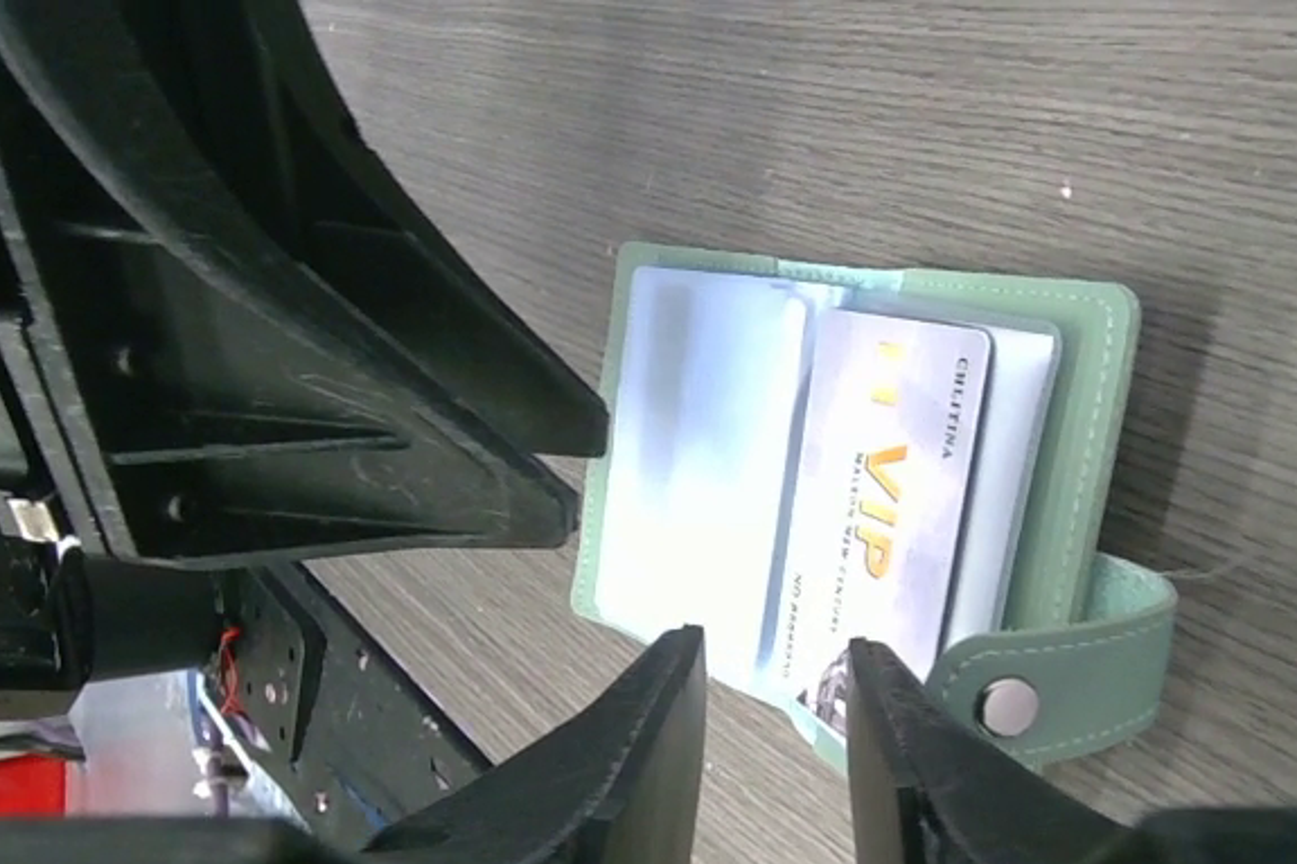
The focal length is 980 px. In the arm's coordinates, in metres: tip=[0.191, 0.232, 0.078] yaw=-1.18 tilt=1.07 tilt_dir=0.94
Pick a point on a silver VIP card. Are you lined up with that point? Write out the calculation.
Silver VIP card: pixel (896, 384)
Where the gripper would land if lowered vertically: (912, 633)
Offset right in the image ≈ -0.006 m
Offset up in the image ≈ 0.046 m
Image right, in the arm's axes = (cos(yaw), sin(yaw)) = (cos(-1.18), sin(-1.18)) = (0.381, -0.925)
Image up, in the arm's axes = (-sin(yaw), cos(yaw)) = (0.925, 0.381)
Move = offset right * image right + offset up * image up = -0.006 * (0.381, -0.925) + 0.046 * (0.925, 0.381) = (0.040, 0.023) m
Target = tip + move = (0.191, 0.232) + (0.040, 0.023) = (0.231, 0.255) m
Length of the move = sqrt(0.040^2 + 0.023^2) = 0.046 m
Lined up (within 0.02 m)? 0.046 >= 0.02, so no
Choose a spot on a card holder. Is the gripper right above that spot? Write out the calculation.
Card holder: pixel (1077, 653)
Where the gripper would land if lowered vertically: (912, 633)
Offset right in the image ≈ 0.039 m
Offset up in the image ≈ 0.002 m
Image right, in the arm's axes = (cos(yaw), sin(yaw)) = (cos(-1.18), sin(-1.18)) = (0.381, -0.925)
Image up, in the arm's axes = (-sin(yaw), cos(yaw)) = (0.925, 0.381)
Move = offset right * image right + offset up * image up = 0.039 * (0.381, -0.925) + 0.002 * (0.925, 0.381) = (0.017, -0.035) m
Target = tip + move = (0.191, 0.232) + (0.017, -0.035) = (0.208, 0.197) m
Length of the move = sqrt(0.017^2 + (-0.035)^2) = 0.039 m
Lined up (within 0.02 m)? 0.039 >= 0.02, so no
